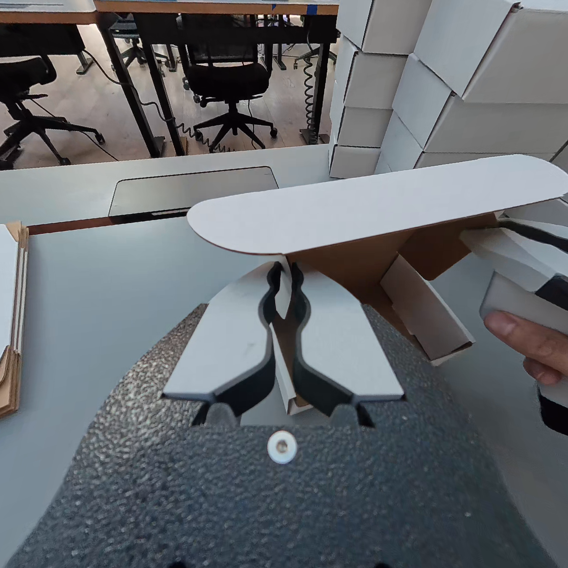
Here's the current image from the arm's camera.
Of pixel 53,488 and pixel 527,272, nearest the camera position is pixel 527,272.
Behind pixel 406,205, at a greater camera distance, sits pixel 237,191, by 27.8 cm.
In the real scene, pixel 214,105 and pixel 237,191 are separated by 271.0 cm, point to point.
